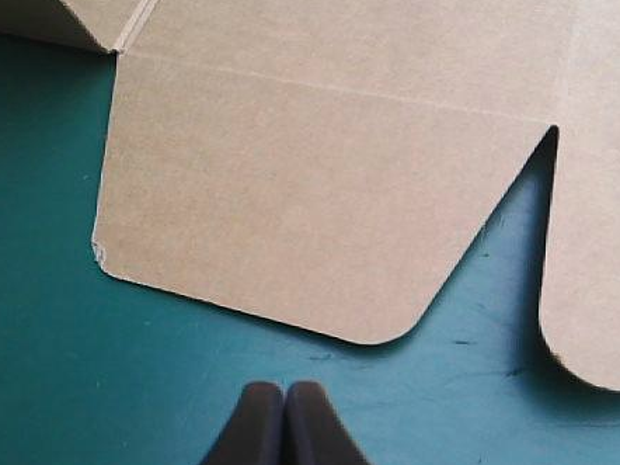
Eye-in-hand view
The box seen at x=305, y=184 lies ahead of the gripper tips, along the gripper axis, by 15 cm.
